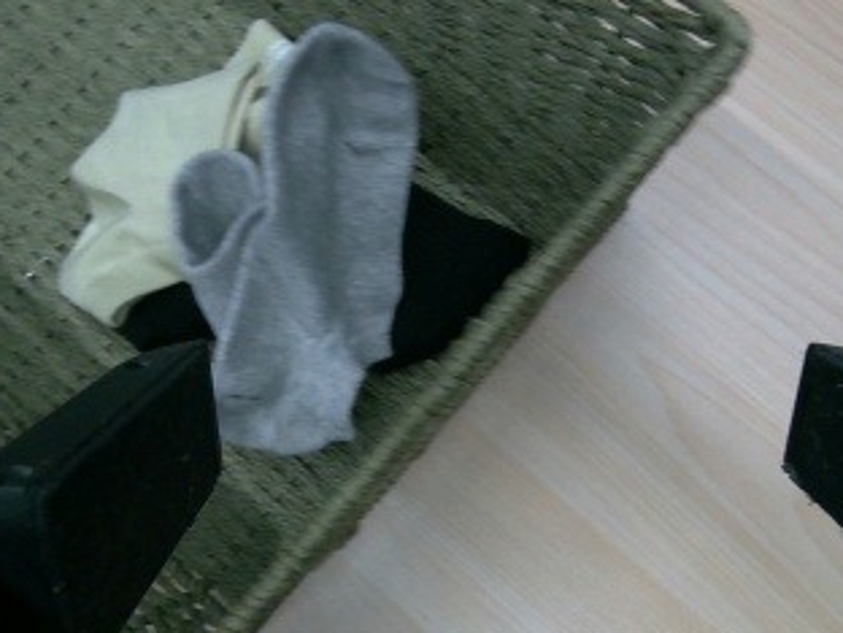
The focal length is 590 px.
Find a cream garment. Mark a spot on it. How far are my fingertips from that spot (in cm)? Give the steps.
Where the fingertips would meet: at (496, 358), depth ≈ 11.2 cm
Cream garment: at (190, 117), depth ≈ 23.5 cm
Forward = object depth − fingertip depth = 23.5 − 11.2 = 12.3 cm
Right of the fingertips ≈ -11.3 cm
Down from the fingertips ≈ -9.0 cm
Distance = √(forward² + right² + down²) = √(12.3² + (-11.3)² + (-9.0)²) = 19.0 cm
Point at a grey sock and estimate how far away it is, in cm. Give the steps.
Location: (290, 236)
Edges: (180, 226), (398, 248)
Apparent span = √((398 − 180)² + (248 − 226)²) = 219 px
Real span ≈ 7.9 cm
Distance = focal length × real span / apparent span = 590 × 7.9 / 219 = 21.3 cm
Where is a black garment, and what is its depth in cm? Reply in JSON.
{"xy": [466, 250], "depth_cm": 23.0}
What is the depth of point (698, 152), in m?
0.269
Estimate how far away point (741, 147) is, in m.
0.268
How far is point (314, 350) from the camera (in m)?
0.227
